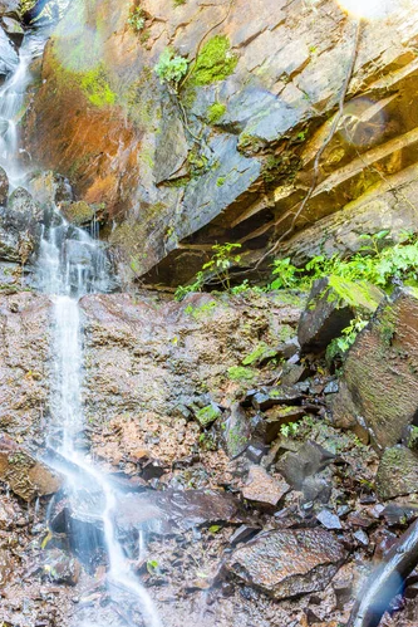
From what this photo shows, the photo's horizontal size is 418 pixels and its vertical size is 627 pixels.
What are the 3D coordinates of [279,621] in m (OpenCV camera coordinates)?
(0.53, 2.31, 3.20)

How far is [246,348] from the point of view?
6340 mm

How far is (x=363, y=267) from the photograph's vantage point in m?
5.97

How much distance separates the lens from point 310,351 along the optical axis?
546cm

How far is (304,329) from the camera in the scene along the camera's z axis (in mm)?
5524

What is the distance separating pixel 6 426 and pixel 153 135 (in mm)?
6755

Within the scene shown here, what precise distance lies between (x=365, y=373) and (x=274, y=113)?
16.1 ft

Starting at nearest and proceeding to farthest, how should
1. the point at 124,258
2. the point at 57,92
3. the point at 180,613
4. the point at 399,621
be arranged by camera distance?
the point at 399,621
the point at 180,613
the point at 124,258
the point at 57,92

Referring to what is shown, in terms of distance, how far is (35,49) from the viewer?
16377mm

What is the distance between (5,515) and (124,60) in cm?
1030

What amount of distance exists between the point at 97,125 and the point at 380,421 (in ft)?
31.5

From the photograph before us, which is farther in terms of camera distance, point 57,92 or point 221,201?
point 57,92

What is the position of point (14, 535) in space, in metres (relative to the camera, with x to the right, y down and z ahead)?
(-1.88, 2.15, 4.09)

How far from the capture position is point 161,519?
168 inches

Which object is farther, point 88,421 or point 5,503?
point 88,421

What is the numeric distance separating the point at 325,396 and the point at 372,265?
1.98 meters

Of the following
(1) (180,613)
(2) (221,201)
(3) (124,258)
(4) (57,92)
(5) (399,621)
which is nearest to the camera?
(5) (399,621)

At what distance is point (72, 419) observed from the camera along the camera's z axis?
5.70 meters

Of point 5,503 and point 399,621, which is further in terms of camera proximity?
point 5,503

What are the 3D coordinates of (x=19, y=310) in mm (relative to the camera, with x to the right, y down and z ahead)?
(-2842, -35, 6451)

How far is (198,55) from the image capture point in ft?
29.7

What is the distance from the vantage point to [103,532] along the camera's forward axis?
4095 millimetres

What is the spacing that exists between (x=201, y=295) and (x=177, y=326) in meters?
0.73
